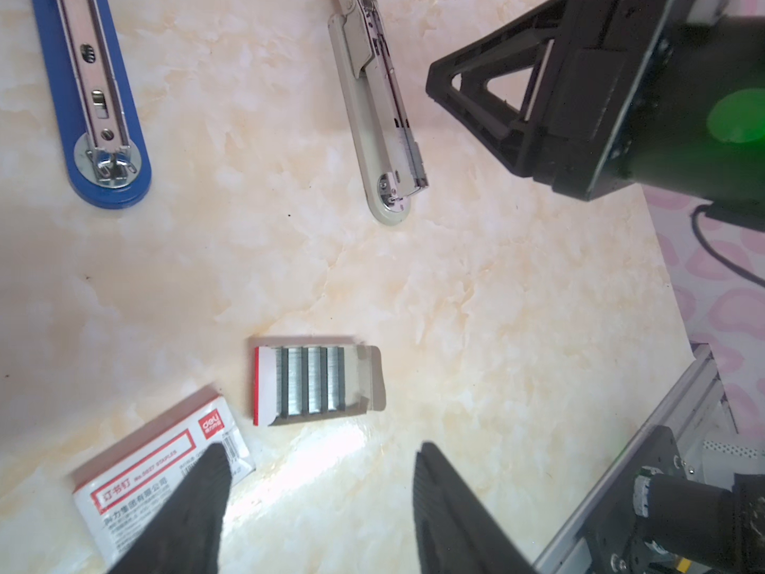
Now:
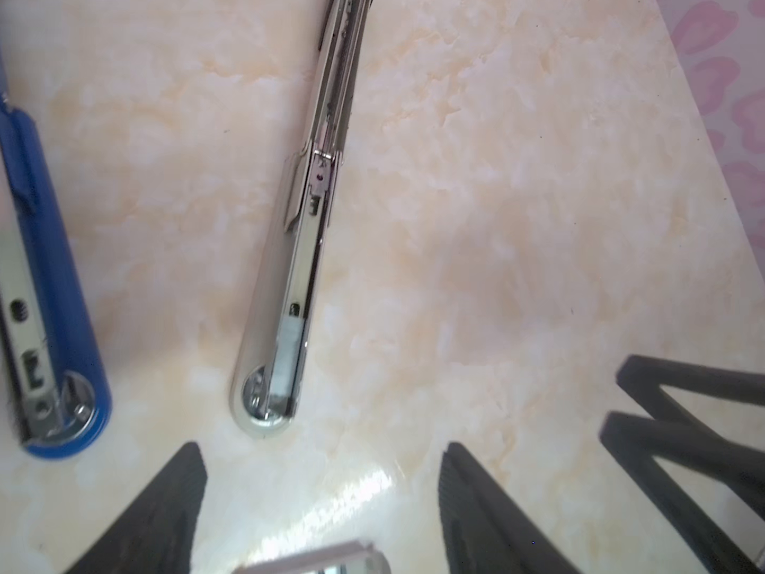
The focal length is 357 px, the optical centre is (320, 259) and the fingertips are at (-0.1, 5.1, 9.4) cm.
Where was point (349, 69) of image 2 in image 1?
out of view
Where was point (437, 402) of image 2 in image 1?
[414, 247]
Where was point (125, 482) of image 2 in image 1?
[161, 244]
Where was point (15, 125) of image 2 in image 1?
out of view
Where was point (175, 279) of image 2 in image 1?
[206, 92]
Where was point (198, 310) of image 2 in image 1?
[225, 122]
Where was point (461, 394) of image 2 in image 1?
[433, 246]
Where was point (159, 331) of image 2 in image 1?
[192, 130]
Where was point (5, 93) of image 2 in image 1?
out of view
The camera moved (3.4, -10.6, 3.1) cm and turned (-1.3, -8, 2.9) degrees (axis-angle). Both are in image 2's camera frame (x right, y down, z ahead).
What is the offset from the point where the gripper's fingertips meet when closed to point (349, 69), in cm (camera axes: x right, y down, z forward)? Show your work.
Same point in image 1: out of view, so can't triangulate
Estimated depth ≈ 22.0 cm
Right of the camera ≈ 1.9 cm
Down from the camera ≈ -10.9 cm
Offset = (right, down, depth) - fingertips = (1.9, -10.9, 22.0) - (-0.1, 5.1, 9.4) = (2.0, -16.0, 12.6) cm
Between the fingers? no
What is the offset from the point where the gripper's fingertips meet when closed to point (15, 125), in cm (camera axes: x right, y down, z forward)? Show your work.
Same point in image 1: out of view, so can't triangulate
Estimated depth ≈ 16.7 cm
Right of the camera ≈ -14.3 cm
Down from the camera ≈ -5.9 cm
Offset = (right, down, depth) - fingertips = (-14.3, -5.9, 16.7) - (-0.1, 5.1, 9.4) = (-14.2, -11.0, 7.3) cm
Between the fingers? no
